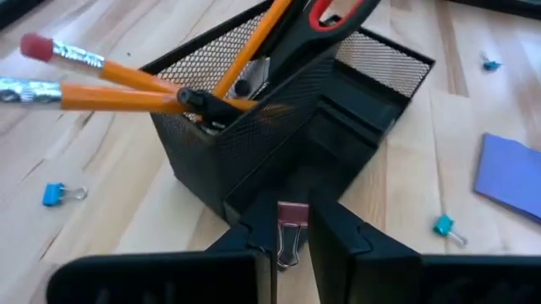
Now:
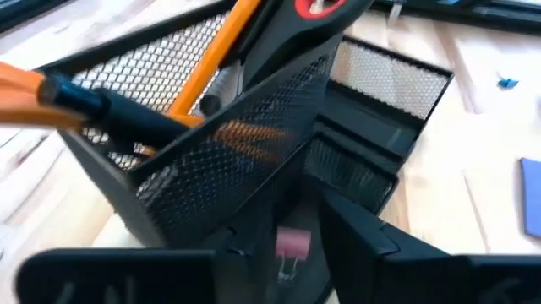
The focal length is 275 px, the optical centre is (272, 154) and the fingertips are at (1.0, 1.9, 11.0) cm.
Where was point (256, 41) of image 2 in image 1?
[279, 43]
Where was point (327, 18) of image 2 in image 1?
[331, 32]
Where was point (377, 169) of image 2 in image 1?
[363, 139]
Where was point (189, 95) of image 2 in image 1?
[228, 81]
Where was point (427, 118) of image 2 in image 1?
[411, 97]
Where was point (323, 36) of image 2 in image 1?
[327, 44]
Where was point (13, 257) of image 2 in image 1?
[93, 195]
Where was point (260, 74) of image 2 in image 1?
[282, 71]
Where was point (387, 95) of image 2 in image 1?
[381, 76]
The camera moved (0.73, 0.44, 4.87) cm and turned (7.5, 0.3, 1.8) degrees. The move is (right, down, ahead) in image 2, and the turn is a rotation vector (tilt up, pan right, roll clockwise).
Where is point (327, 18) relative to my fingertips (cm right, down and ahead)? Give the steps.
Same point in image 1: (331, 32)
Lens distortion: small
Corrected for the turn = (331, 32) rotated by (-7.5, -0.3, -1.8) degrees = (324, 71)
Shift in y = 71 - 18 = 53 px
Pixels from centre = 71 - 154 = -83 px
Depth = (focal length * move down - pixels from centre * move ahead) / shift = (275 * 0.44 - (-83) * 4.87) / 53 = (121 - (-404.21)) / 53 = 525.21 / 53 = 9.9 cm
Right of the camera = (x - centre x) * depth / focal length = (327 - 272) * 9.9 / 275 = 2.0 cm
Down from the camera = (y - centre y) * depth / focal length = (18 - 154) * 9.9 / 275 = -4.9 cm
From the fingertips = (right, down, depth) - fingertips = (2.0, -4.9, 9.9) - (1.0, 1.9, 11.0) = (1.0, -6.8, -1.1) cm
Between the fingers? no
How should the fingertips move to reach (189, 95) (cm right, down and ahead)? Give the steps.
Same point in image 1: (228, 81)
Lens distortion: small
Corrected for the turn = (228, 81) rotated by (-7.5, -0.3, -1.8) degrees = (226, 120)
Shift in x = 226 - 189 = 37 px
Pixels from centre = 226 - 272 = -46 px
Depth = (focal length * move right - pixels from centre * move ahead) / shift = (275 * 0.73 - (-46) * 4.87) / 37 = (200.75 - (-224.02)) / 37 = 424.77 / 37 = 11.5 cm
Right of the camera = (x - centre x) * depth / focal length = (189 - 272) * 11.5 / 275 = -3.5 cm
Down from the camera = (y - centre y) * depth / focal length = (95 - 154) * 11.5 / 275 = -2.5 cm
From the fingertips = (right, down, depth) - fingertips = (-3.5, -2.5, 11.5) - (1.0, 1.9, 11.0) = (-4.5, -4.4, 0.5) cm
Between the fingers? no
